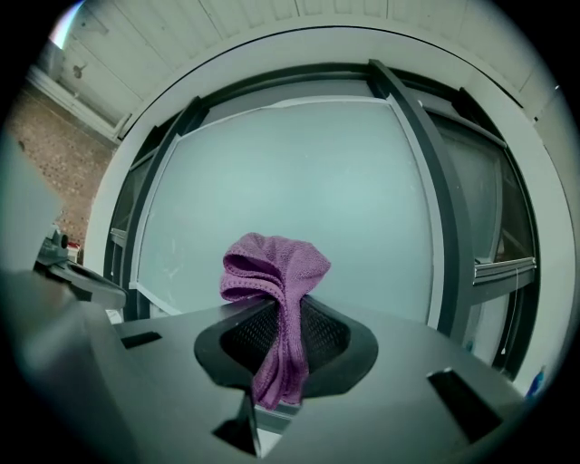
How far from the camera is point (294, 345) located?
8.6 centimetres

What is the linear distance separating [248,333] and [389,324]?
1.519 ft

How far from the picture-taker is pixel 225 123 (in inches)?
29.06

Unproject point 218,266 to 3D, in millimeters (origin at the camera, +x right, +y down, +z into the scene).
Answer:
(-284, 147, 494)

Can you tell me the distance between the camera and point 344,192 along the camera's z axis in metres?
0.454

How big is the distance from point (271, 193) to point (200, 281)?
0.472 m

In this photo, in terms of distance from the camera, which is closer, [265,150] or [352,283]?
[352,283]

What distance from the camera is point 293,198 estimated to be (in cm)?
49.2

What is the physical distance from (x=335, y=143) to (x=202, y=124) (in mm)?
1291

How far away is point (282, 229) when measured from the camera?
18.59 inches

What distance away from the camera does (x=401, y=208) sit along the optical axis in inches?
15.61

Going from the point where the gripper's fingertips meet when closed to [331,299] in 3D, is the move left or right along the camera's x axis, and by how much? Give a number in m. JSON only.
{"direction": "right", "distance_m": 0.131}

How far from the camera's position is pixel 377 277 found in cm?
37.0

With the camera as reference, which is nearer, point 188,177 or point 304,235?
point 304,235

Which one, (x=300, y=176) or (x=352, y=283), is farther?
(x=300, y=176)

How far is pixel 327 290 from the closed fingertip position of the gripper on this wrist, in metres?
0.340

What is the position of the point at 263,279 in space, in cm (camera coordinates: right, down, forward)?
(-2.0, 3.7, 9.7)

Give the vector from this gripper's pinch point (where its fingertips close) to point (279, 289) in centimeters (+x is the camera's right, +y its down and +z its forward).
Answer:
(-0.1, -1.0, -1.2)

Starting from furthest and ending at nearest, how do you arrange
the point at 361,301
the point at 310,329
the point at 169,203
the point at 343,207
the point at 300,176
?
1. the point at 169,203
2. the point at 300,176
3. the point at 343,207
4. the point at 361,301
5. the point at 310,329

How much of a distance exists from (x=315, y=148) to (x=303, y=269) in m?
0.575

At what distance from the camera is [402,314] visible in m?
0.320

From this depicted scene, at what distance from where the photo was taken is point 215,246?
519 millimetres

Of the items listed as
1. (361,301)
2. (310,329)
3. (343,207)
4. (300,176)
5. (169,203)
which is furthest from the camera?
(169,203)

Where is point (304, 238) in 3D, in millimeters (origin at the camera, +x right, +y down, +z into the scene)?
(46, 30, 448)

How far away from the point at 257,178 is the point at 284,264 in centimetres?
52.6

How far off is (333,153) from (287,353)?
0.607 metres

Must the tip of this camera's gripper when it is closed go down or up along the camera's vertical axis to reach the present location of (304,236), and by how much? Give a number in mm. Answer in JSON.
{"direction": "up", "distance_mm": 29}
